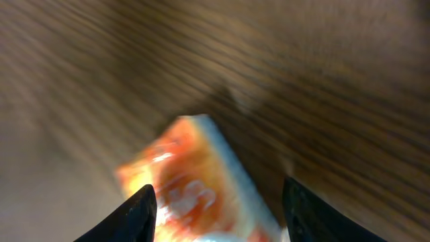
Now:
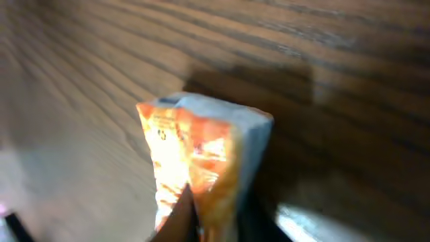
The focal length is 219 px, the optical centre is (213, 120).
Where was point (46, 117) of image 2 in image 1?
[71, 207]
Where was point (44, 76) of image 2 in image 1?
[95, 163]
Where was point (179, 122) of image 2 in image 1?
moved
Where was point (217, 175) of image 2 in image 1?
moved
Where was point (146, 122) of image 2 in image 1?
moved
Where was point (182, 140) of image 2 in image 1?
moved
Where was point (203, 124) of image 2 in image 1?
moved
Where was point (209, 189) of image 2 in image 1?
moved
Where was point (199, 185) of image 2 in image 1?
moved
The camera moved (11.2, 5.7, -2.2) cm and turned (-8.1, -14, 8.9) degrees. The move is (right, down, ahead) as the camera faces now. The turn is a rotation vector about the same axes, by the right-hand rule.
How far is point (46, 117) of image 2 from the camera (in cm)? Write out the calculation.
Same point in image 1: (71, 207)
Lens distortion: small
Corrected for the turn = (71, 207) rotated by (8.1, 14, -8.9) degrees = (152, 180)
Disparity in x = 152 - 46 = 106 px
Pixels from centre = 152 - 213 = -61 px
Depth = (focal length × move right - pixels from centre × move ahead) / disparity = (219 × 11.2 - (-61) × (-2.2)) / 106 = (2452.8 - 134.2) / 106 = 2318.6 / 106 = 21.9 cm
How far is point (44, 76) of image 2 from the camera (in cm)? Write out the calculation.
Same point in image 1: (95, 163)
Lens distortion: small
Corrected for the turn = (95, 163) rotated by (8.1, 14, -8.9) degrees = (163, 141)
Disparity in x = 163 - 44 = 119 px
Pixels from centre = 163 - 213 = -50 px
Depth = (focal length × move right - pixels from centre × move ahead) / disparity = (219 × 11.2 - (-50) × (-2.2)) / 119 = (2452.8 - 110) / 119 = 2342.8 / 119 = 19.7 cm
